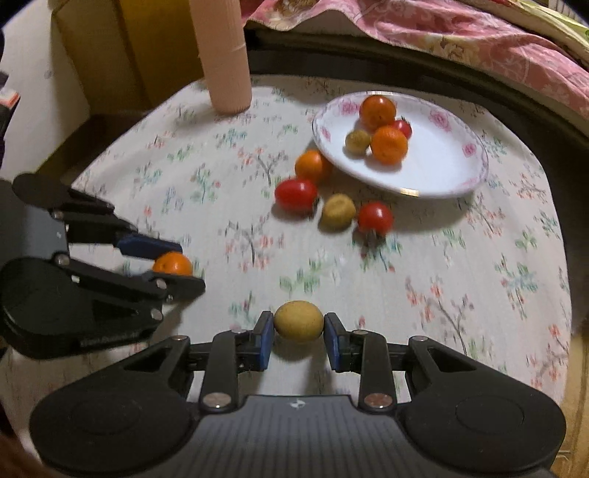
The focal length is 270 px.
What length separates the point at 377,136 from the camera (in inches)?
9.25

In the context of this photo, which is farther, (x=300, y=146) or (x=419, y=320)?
(x=300, y=146)

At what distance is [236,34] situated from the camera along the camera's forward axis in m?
0.237

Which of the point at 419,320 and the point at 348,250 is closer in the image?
the point at 419,320

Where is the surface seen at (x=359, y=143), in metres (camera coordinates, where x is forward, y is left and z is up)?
(0.246, -0.059, 0.109)

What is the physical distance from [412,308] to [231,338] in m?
0.137

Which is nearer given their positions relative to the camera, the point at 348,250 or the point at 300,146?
the point at 348,250

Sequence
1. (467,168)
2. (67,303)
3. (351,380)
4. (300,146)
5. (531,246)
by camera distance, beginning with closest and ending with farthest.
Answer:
(67,303) → (351,380) → (531,246) → (467,168) → (300,146)

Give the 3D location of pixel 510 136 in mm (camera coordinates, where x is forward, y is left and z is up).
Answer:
(261, -286, 161)

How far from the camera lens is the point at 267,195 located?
9.69 inches

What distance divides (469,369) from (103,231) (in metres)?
0.206

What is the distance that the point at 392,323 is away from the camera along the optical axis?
6.96 inches

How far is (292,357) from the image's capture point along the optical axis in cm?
17.1

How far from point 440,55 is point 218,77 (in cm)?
28.0

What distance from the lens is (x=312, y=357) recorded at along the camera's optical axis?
0.558 ft

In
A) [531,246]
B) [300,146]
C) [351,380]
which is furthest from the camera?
[300,146]

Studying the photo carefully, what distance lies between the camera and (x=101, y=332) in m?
0.089

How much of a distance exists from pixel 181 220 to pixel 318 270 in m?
0.135

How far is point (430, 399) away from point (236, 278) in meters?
0.171

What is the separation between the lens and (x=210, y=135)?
305mm

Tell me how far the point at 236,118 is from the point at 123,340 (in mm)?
312

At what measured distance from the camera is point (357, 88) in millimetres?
335

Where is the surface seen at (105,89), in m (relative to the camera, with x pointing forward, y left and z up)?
(0.611, 0.641, 0.553)
